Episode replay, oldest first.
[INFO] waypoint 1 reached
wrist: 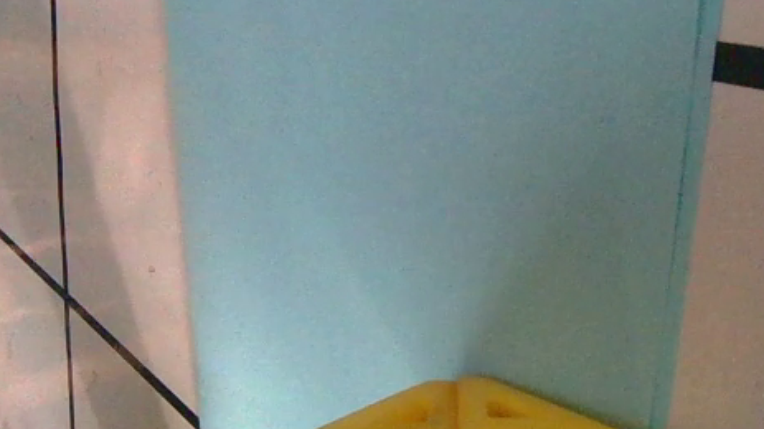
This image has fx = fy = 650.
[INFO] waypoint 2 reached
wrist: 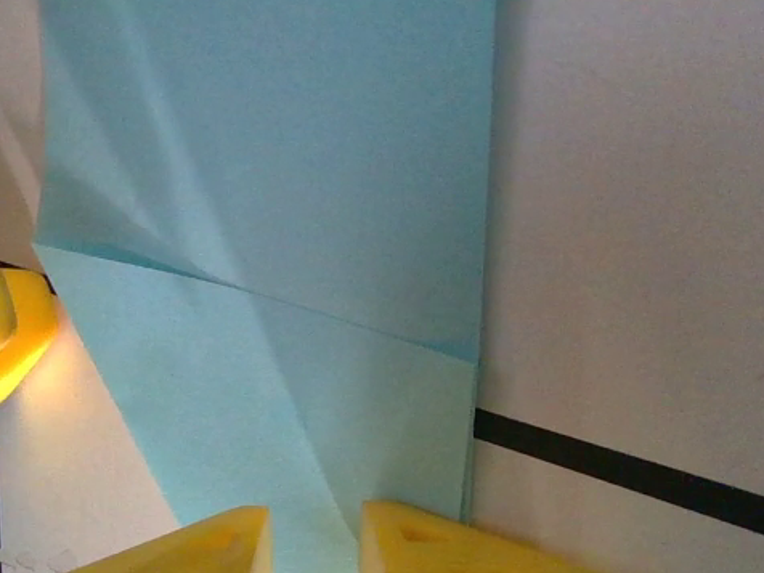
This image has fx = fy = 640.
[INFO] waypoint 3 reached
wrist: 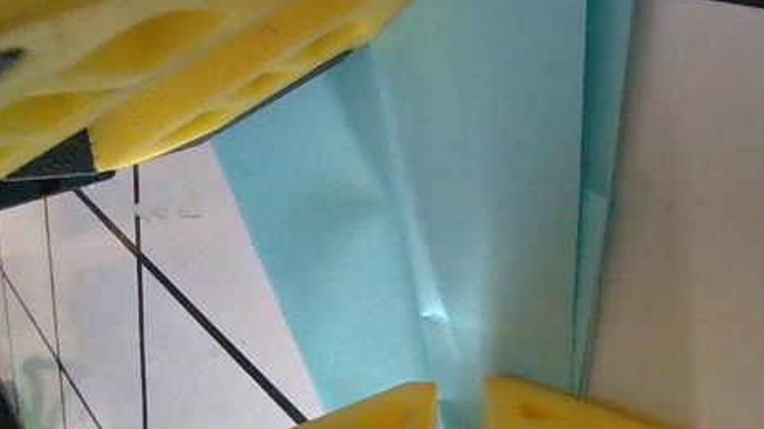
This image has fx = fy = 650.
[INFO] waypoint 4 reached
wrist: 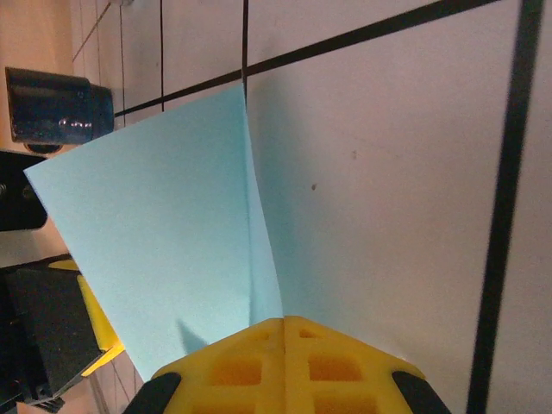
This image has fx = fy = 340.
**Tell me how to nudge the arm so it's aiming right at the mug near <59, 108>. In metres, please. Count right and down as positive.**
(-0.193, -0.021)

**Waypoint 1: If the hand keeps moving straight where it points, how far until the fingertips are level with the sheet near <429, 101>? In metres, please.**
0.006

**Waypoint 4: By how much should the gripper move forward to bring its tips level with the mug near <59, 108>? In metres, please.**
0.237

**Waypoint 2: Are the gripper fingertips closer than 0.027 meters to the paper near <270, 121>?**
No.

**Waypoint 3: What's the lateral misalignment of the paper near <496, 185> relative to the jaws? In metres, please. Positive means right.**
0.004

